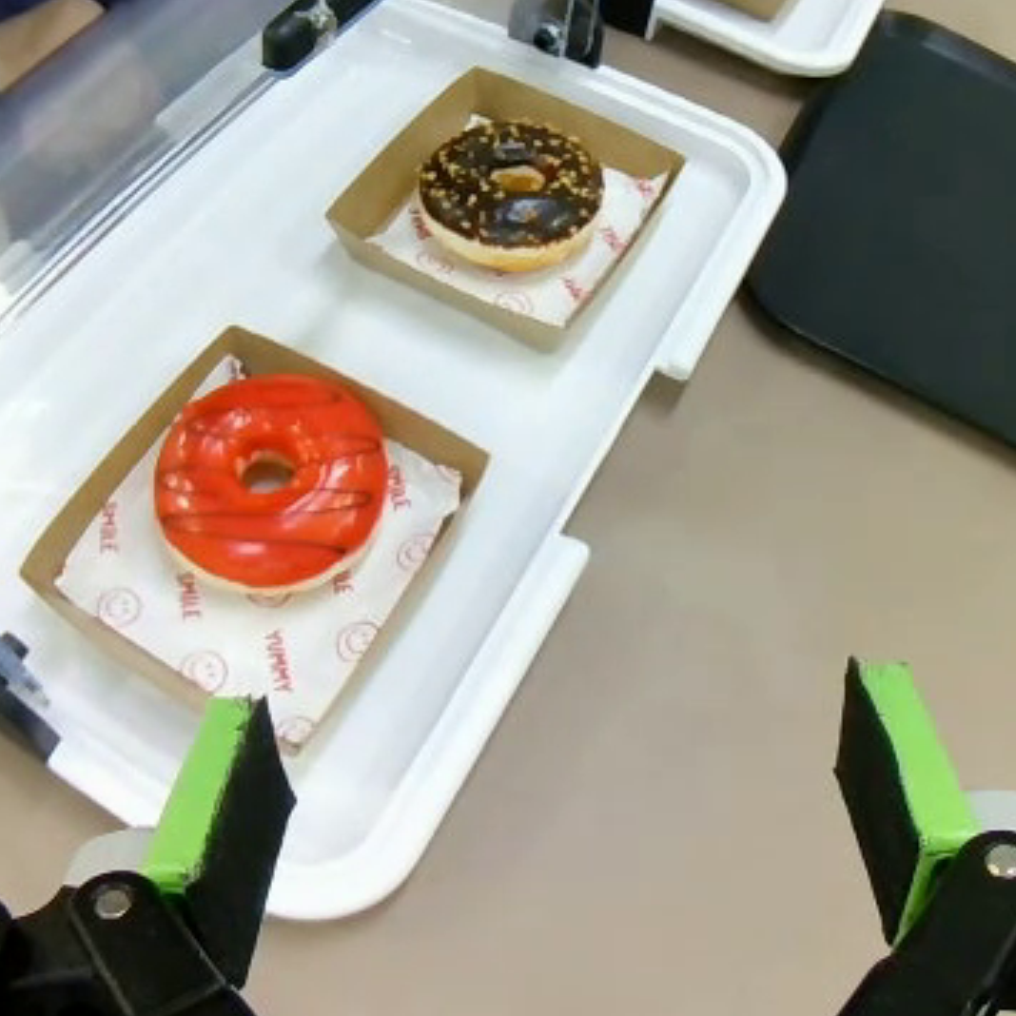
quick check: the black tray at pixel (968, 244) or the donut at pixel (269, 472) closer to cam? the donut
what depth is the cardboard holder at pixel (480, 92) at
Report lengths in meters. ~0.549 meters
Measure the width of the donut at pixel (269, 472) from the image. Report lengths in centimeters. ~9.0 centimeters
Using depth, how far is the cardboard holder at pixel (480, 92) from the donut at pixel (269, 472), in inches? ~10.2 inches
